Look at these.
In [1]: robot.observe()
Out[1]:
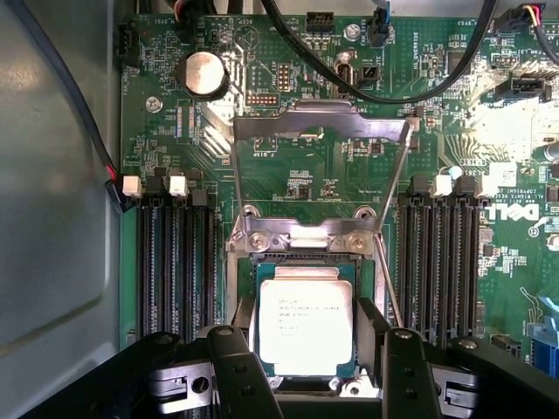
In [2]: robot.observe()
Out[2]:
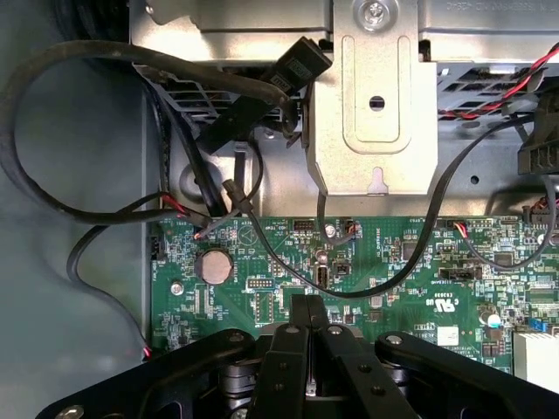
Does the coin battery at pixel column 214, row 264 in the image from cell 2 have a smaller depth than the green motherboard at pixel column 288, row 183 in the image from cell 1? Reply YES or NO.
NO

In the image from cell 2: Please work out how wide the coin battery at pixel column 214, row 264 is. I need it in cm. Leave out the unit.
2.3

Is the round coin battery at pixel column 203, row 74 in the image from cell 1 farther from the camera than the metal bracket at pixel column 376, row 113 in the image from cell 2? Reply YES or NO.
YES

